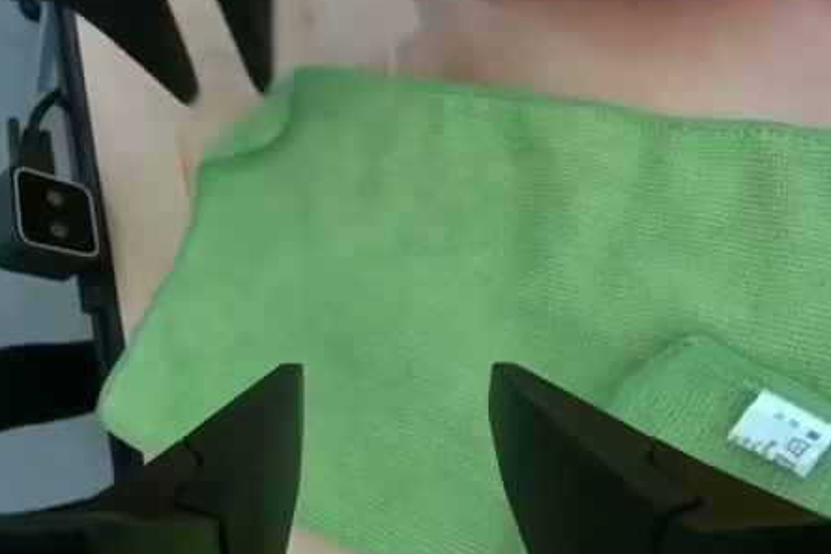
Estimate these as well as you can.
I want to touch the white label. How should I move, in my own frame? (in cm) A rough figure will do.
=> I'd say 12 centimeters right, 5 centimeters down and 5 centimeters forward.
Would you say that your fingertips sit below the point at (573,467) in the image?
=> No.
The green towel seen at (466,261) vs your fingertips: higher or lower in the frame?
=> The green towel seen at (466,261) is higher in the frame.
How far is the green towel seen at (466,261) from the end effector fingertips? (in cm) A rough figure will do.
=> I'd put it at 13 centimeters.
